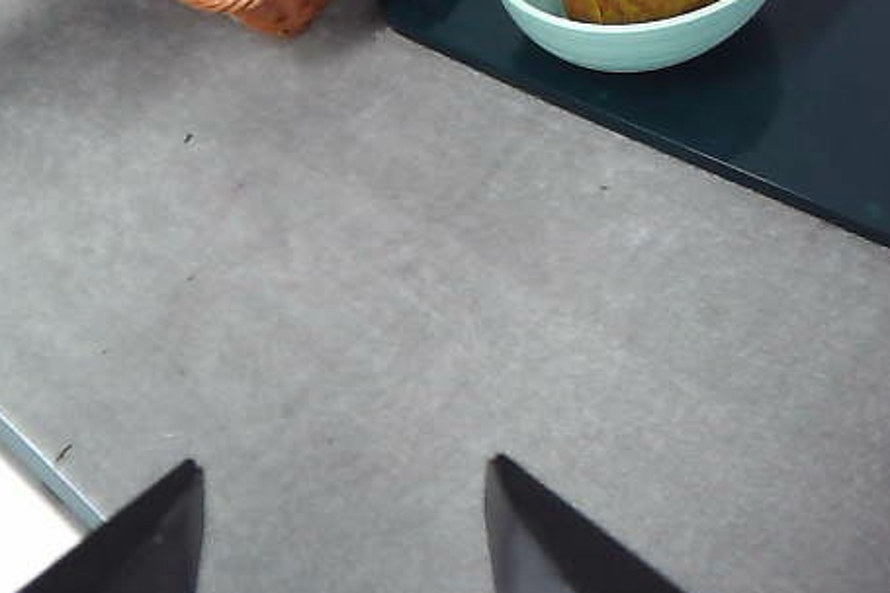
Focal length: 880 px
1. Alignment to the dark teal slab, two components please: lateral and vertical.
0.181 m to the right / 0.009 m up
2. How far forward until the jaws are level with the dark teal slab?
0.232 m
